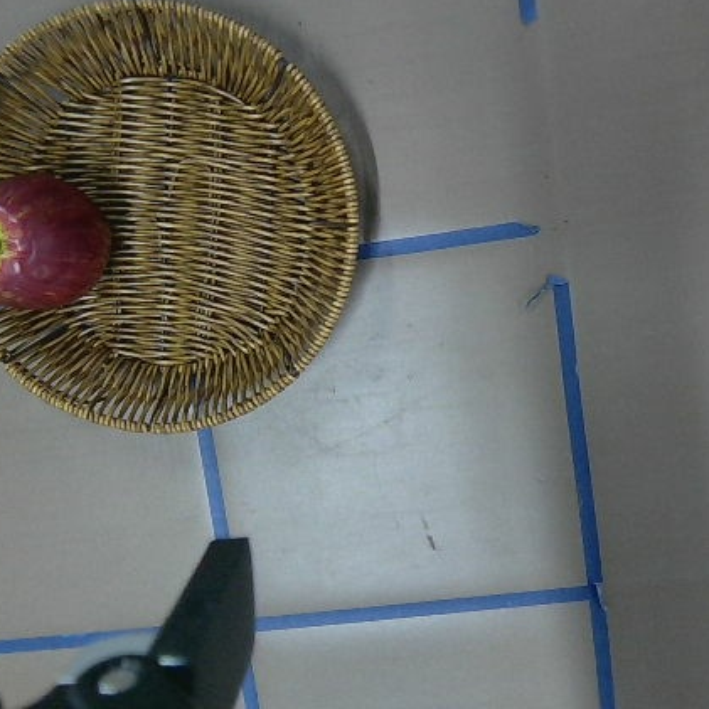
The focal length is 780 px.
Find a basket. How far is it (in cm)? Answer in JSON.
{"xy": [209, 154], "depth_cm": 48.2}
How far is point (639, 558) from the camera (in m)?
0.50
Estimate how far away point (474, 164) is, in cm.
47.6
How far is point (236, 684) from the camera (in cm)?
13.7
